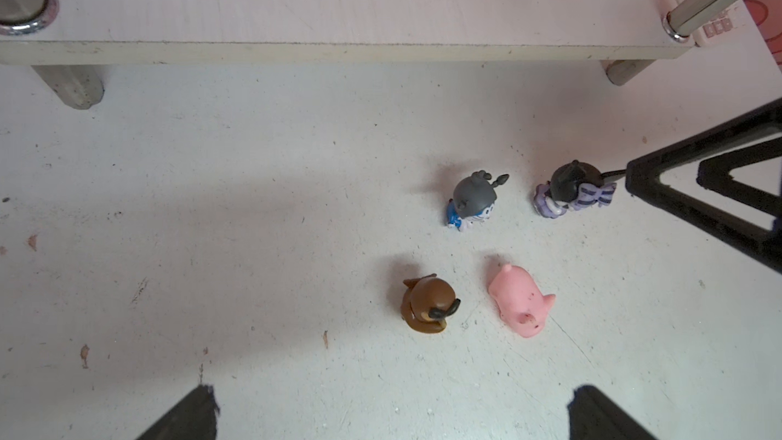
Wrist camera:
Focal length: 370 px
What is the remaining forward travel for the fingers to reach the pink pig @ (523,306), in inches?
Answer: 5.0in.
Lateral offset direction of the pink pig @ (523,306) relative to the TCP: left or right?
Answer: Right.
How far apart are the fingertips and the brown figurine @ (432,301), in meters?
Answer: 0.116m.
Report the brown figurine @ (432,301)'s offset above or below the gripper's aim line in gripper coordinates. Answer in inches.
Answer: Down by 2.1in.
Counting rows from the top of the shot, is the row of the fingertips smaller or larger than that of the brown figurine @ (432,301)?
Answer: Larger.
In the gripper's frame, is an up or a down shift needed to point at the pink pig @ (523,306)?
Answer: Down.
